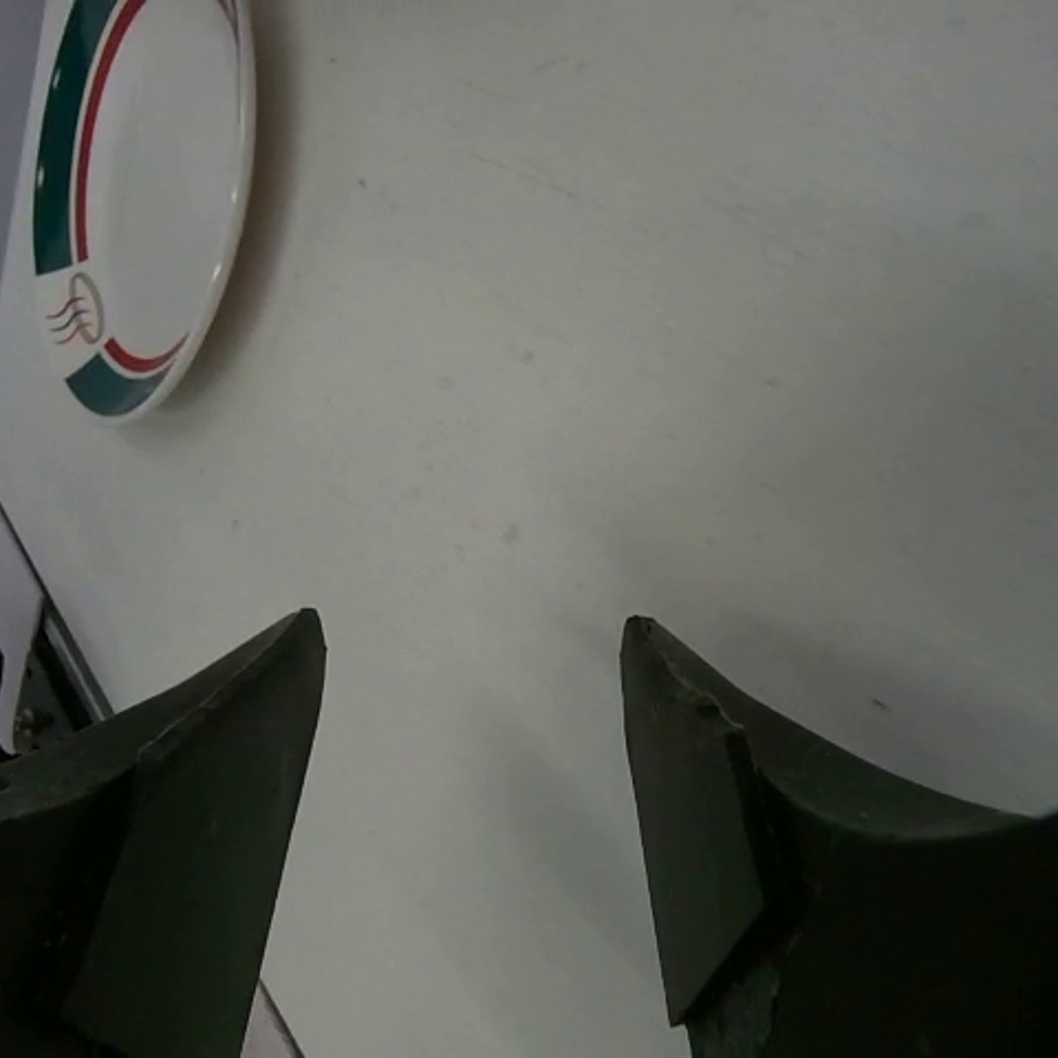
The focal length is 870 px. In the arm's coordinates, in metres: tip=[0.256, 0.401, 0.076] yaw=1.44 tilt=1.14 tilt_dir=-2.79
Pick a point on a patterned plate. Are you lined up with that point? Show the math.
Patterned plate: at (142, 175)
Going straight down, the gripper lands at: (660, 628)
Gap right in the image ~ -0.255 m
Gap up in the image ~ 0.185 m
Image right, in the arm's axes = (cos(yaw), sin(yaw)) = (cos(1.44), sin(1.44)) = (0.130, 0.991)
Image up, in the arm's axes = (-sin(yaw), cos(yaw)) = (-0.991, 0.130)
Move = gap right * image right + gap up * image up = -0.255 * (0.130, 0.991) + 0.185 * (-0.991, 0.130) = (-0.216, -0.229) m
Target = tip + move = (0.256, 0.401) + (-0.216, -0.229) = (0.040, 0.172) m
Length of the move = sqrt((-0.216)**2 + (-0.229)**2) = 0.315 m
Lined up (within 0.02 m)? 0.315 >= 0.02, so no
